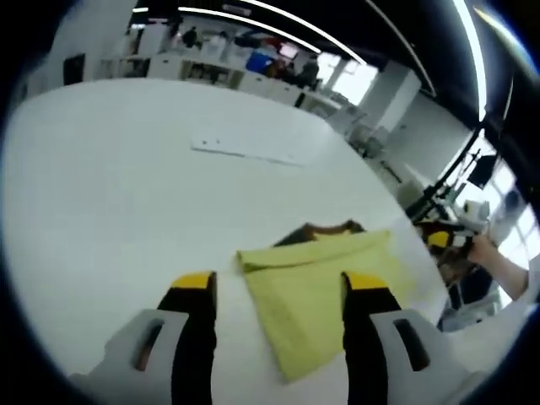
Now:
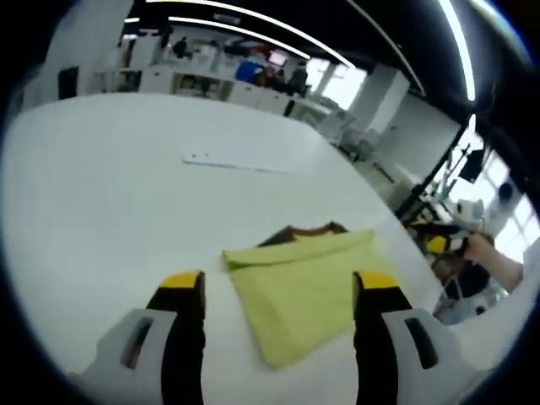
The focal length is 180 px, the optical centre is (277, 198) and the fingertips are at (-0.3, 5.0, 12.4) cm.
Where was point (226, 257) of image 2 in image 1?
[241, 258]
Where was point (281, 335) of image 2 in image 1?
[298, 341]
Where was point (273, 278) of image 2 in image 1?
[291, 280]
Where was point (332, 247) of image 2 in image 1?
[352, 248]
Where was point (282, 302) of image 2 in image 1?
[300, 307]
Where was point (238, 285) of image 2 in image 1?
[252, 287]
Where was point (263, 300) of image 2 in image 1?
[279, 304]
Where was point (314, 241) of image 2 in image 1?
[332, 241]
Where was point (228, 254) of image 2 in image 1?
[243, 255]
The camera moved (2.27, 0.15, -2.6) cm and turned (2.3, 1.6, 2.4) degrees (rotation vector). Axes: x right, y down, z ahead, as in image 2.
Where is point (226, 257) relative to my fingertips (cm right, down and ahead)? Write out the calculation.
Match in image 1: (241, 258)
Lens distortion: too large to triangulate
Depth ≈ 23.4 cm
Right of the camera ≈ -7.1 cm
Down from the camera ≈ 8.2 cm
Offset = (right, down, depth) − fingertips = (-7.1, 8.2, 23.4) − (-0.3, 5.0, 12.4) = (-6.8, 3.2, 11.0) cm
Would closing now pinch that exact spot? no
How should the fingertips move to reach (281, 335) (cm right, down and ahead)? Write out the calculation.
Match in image 1: (298, 341)
Lens distortion: too large to triangulate
Depth ≈ 18.4 cm
Right of the camera ≈ 0.5 cm
Down from the camera ≈ 17.9 cm
Offset = (right, down, depth) − fingertips = (0.5, 17.9, 18.4) − (-0.3, 5.0, 12.4) = (0.8, 12.9, 6.0) cm
Would closing now pinch that exact spot? no
